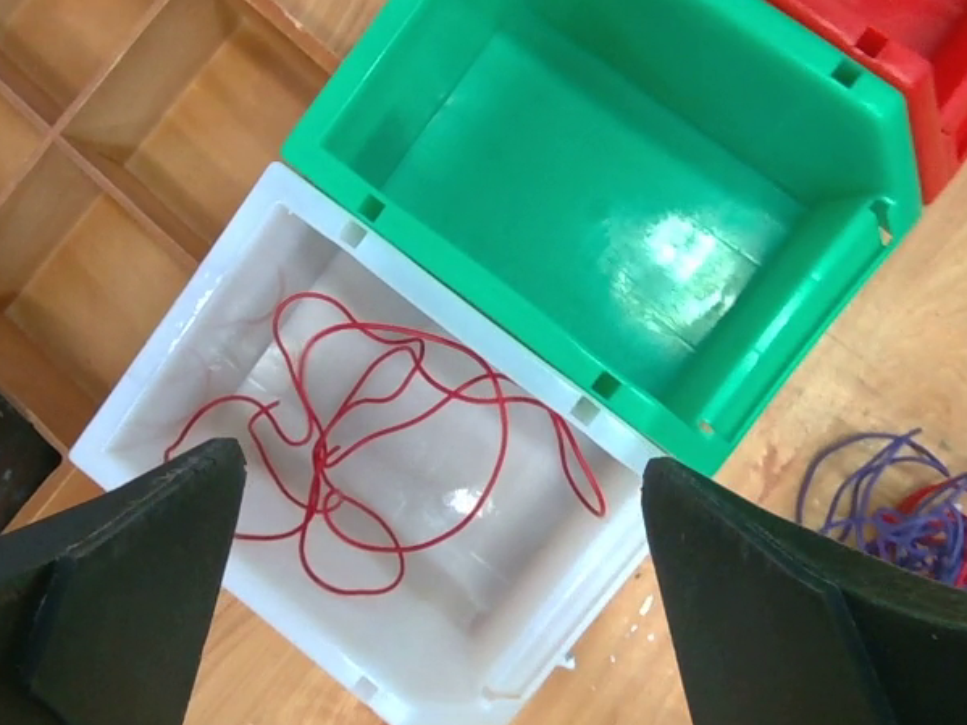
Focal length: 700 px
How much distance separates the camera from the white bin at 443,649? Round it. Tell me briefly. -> It's about 0.27 meters away.
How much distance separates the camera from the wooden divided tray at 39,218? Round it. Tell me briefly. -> It's about 0.28 meters away.
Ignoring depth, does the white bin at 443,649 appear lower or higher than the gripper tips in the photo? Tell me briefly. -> In the photo, the white bin at 443,649 appears lower than the gripper tips.
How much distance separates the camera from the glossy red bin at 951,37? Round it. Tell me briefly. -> It's about 0.26 meters away.
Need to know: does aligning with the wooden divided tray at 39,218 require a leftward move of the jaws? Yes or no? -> yes
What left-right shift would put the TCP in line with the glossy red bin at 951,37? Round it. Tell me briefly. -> Something like 0.19 meters right.
